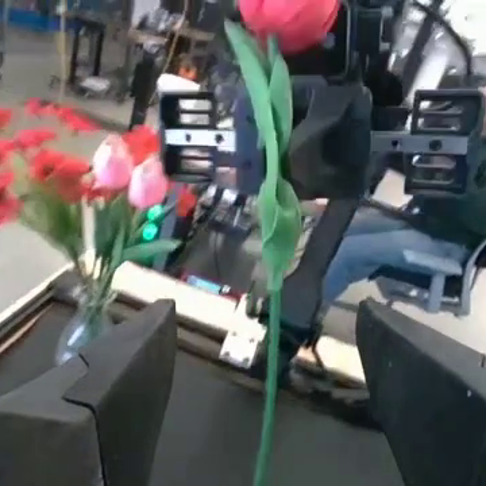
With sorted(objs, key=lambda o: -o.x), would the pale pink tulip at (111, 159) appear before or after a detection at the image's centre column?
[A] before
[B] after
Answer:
[B]
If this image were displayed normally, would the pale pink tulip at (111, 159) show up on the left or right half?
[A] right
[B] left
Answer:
[B]
